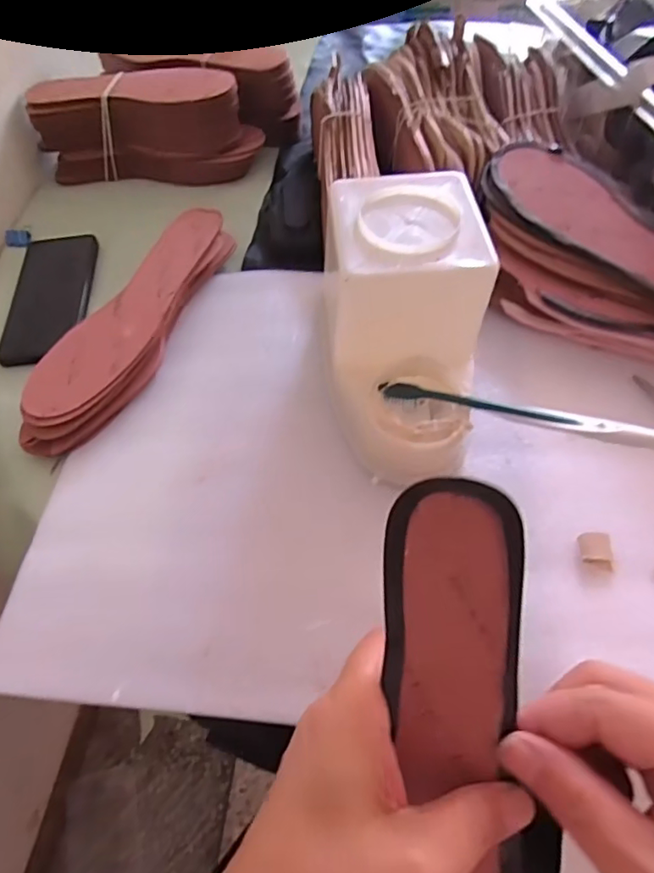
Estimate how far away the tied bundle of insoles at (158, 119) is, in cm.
62.0
